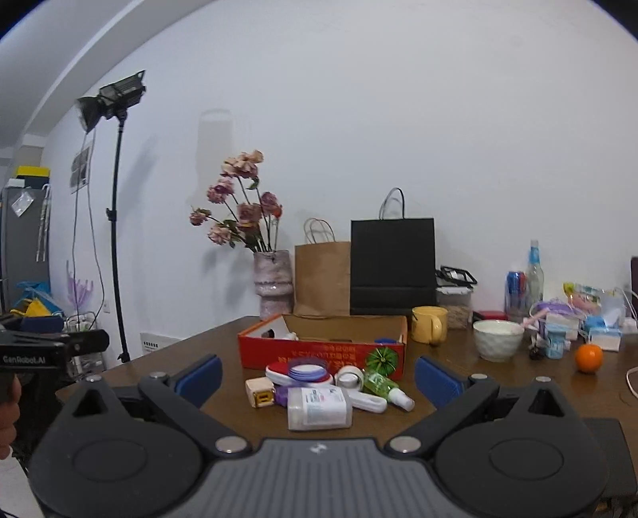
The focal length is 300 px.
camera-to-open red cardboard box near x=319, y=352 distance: 54.2 centimetres
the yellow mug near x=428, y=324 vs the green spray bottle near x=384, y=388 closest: the green spray bottle
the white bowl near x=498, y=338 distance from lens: 51.8 centimetres
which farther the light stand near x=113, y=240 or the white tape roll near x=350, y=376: the light stand
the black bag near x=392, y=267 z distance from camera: 84.9 centimetres
